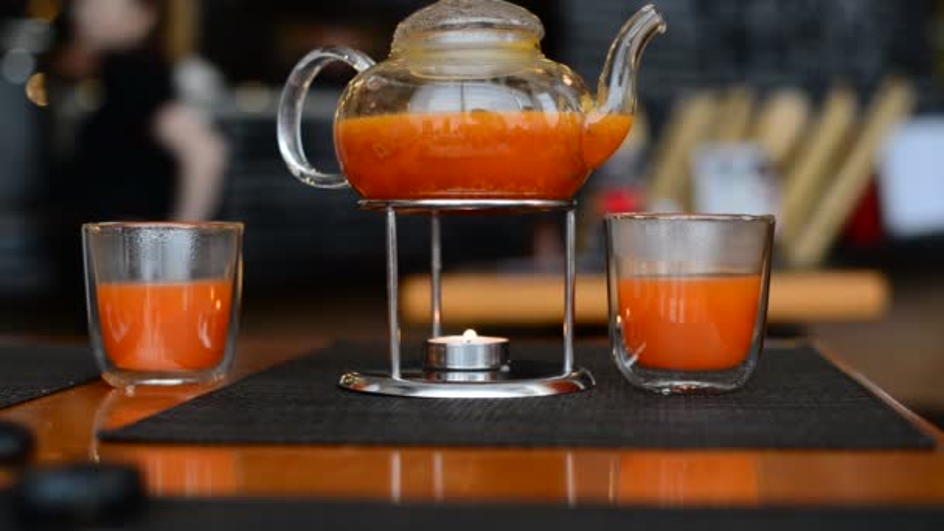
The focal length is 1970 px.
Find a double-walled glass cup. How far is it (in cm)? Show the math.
Pixel: (688, 298)
Edges: (680, 392), (693, 215)
Size in pixels = sqrt((693 - 680)^2 + (392 - 215)^2) = 177 px
Physical size ≈ 8.5 cm
Depth = focal length * physical size / size in pixels = 1970 * 8.5 / 177 = 94.6 cm
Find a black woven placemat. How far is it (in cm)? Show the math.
Pixel: (575, 418)
Edges: (109, 437), (929, 437)
Size in pixels = 929 - 109 = 820 px
Physical size ≈ 36.2 cm
Depth = focal length * physical size / size in pixels = 1970 * 36.2 / 820 = 87.0 cm
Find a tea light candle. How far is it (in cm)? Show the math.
Pixel: (466, 353)
Edges: (426, 353), (506, 351)
Size in pixels = sqrt((506 - 426)^2 + (353 - 351)^2) = 80 px
Physical size ≈ 4.0 cm
Depth = focal length * physical size / size in pixels = 1970 * 4.0 / 80 = 98.5 cm
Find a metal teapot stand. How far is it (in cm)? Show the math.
Pixel: (482, 357)
Edges: (438, 199), (485, 398)
Size in pixels = sqrt((485 - 438)^2 + (398 - 199)^2) = 204 px
Physical size ≈ 10.0 cm
Depth = focal length * physical size / size in pixels = 1970 * 10.0 / 204 = 96.6 cm
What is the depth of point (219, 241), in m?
0.981
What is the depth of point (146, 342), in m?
0.975
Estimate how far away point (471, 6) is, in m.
0.986
